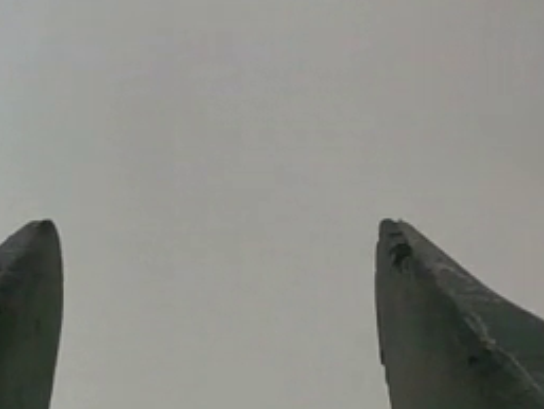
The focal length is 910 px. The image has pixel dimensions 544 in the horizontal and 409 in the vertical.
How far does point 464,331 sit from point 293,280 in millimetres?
213

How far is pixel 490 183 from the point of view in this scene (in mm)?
369

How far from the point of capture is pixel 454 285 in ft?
0.374

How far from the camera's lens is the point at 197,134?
29.6cm

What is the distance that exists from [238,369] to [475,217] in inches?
4.81

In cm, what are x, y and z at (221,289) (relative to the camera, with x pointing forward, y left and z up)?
(29.4, 1.7, -2.7)

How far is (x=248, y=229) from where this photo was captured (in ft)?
0.994

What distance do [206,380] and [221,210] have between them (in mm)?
54

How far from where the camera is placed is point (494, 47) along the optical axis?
0.381 metres

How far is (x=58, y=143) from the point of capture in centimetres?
26.8

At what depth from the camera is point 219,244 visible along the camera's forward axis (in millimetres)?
295

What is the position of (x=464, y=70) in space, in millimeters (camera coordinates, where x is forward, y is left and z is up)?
(369, -78, 54)

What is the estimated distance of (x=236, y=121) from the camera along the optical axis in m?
0.305

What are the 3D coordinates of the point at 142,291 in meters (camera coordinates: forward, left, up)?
(0.279, 0.040, -0.026)

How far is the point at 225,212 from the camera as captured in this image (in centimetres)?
29.8

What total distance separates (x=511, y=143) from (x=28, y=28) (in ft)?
0.679
